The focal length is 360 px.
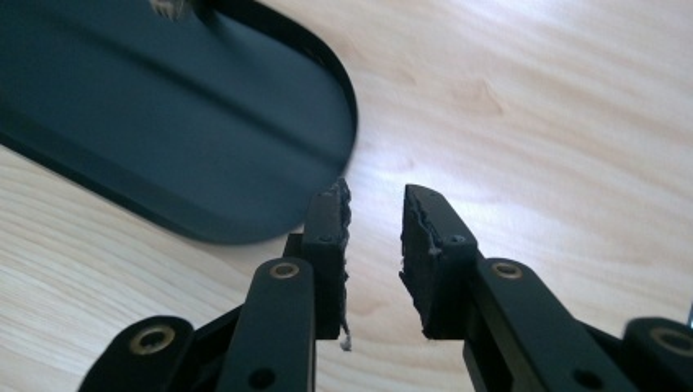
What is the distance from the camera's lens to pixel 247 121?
0.24 meters

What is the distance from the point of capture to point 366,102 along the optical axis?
252 mm

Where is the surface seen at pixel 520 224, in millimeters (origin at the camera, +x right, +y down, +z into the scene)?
(121, 20, 245)

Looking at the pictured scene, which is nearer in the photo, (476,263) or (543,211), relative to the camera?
(476,263)

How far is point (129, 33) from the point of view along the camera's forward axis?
248 millimetres

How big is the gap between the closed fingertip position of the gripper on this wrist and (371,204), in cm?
13.1

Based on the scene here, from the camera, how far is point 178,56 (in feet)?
0.81

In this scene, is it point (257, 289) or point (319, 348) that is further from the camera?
point (319, 348)

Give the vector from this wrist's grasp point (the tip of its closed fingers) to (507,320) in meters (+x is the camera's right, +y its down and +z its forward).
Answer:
(0.017, 0.014, -0.055)

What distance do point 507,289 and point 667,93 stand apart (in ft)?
0.99

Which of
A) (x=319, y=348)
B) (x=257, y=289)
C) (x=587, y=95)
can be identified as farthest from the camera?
(x=587, y=95)

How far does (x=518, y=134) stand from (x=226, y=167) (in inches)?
8.12

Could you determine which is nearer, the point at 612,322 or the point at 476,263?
the point at 476,263

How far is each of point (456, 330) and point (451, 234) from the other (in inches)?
0.90

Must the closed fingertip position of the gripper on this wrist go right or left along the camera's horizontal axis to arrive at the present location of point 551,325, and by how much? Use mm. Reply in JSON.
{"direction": "right", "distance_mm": 24}

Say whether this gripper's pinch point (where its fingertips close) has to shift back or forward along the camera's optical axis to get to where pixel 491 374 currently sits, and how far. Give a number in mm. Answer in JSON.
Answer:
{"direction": "back", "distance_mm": 46}

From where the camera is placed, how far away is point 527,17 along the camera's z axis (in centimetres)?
26.5

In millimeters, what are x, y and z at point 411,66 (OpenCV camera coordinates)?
(47, -94, 256)

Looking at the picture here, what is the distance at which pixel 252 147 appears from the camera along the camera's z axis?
24.1cm

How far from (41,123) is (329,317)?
26.7cm

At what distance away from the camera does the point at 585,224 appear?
24.8 cm

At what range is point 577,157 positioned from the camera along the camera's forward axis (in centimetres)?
25.3

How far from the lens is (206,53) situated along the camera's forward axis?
0.814 ft

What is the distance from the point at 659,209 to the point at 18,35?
0.47 metres

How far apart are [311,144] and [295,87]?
0.139 ft

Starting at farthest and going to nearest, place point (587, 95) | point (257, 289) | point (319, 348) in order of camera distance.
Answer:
point (587, 95)
point (319, 348)
point (257, 289)

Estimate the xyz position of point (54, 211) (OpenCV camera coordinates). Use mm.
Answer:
(-193, 11, 234)
